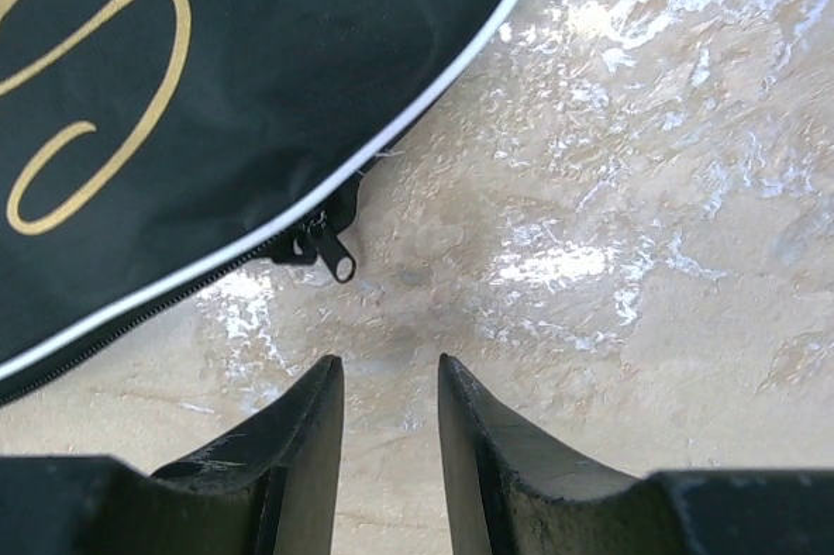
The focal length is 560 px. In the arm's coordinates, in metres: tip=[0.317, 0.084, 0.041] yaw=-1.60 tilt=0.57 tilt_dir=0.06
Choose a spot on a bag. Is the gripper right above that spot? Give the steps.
Bag: at (155, 121)
Spot straight below the gripper: (396, 327)
Offset right in the picture ≈ -0.060 m
Offset up in the picture ≈ 0.063 m
Picture right, in the arm's axes = (cos(yaw), sin(yaw)) = (cos(-1.60), sin(-1.60)) = (-0.029, -1.000)
Picture up, in the arm's axes = (-sin(yaw), cos(yaw)) = (1.000, -0.029)
Move = offset right × picture right + offset up × picture up = -0.060 × (-0.029, -1.000) + 0.063 × (1.000, -0.029) = (0.065, 0.058) m
New position = tip + move = (0.317, 0.084) + (0.065, 0.058) = (0.382, 0.142) m
Length of the move = √(0.065² + 0.058²) = 0.087 m
Lined up (within 0.02 m)? 0.087 ≥ 0.02, so no
